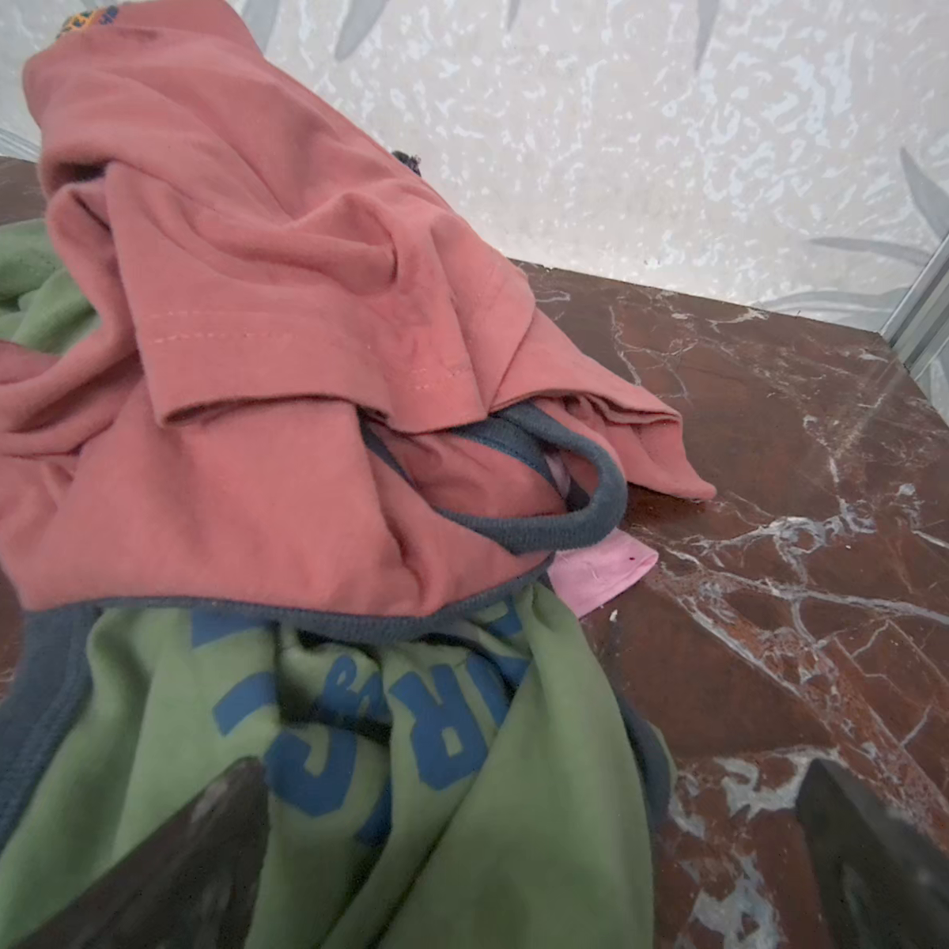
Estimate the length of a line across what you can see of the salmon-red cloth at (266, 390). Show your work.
Actual size ≈ 15.0 cm
Edges: (73, 602), (441, 200)
Size in pixels = √((441 − 73)² + (602 − 200)²) = 545 px
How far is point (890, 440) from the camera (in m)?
0.334
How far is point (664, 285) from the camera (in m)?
0.453
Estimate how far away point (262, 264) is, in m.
0.140
